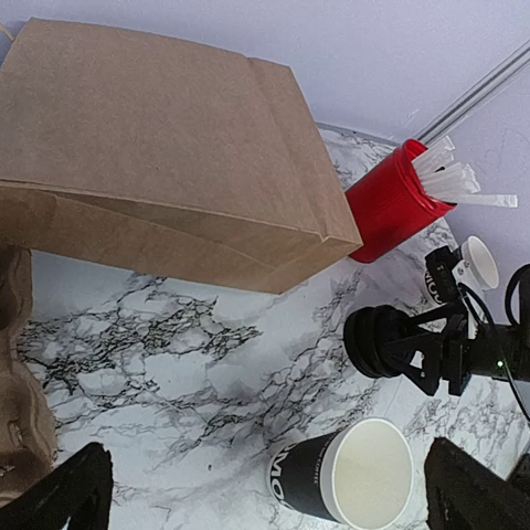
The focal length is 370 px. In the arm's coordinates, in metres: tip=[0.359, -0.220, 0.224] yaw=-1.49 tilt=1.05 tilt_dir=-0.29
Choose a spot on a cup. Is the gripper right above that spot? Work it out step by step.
Cup: at (366, 491)
Where the gripper would land: (123, 458)
Error right in the image ≈ 0.165 m
Error up in the image ≈ -0.026 m
Image right, in the arm's axes = (cos(yaw), sin(yaw)) = (cos(-1.49), sin(-1.49)) = (0.081, -0.997)
Image up, in the arm's axes = (-sin(yaw), cos(yaw)) = (0.997, 0.081)
Move = error right * image right + error up * image up = 0.165 * (0.081, -0.997) + (-0.026) * (0.997, 0.081) = (-0.013, -0.167) m
Target = tip + move = (0.359, -0.220) + (-0.013, -0.167) = (0.346, -0.387) m
Distance to move = sqrt((-0.013)^2 + (-0.167)^2) = 0.168 m
Lined up (within 0.02 m)? 0.168 >= 0.02, so no
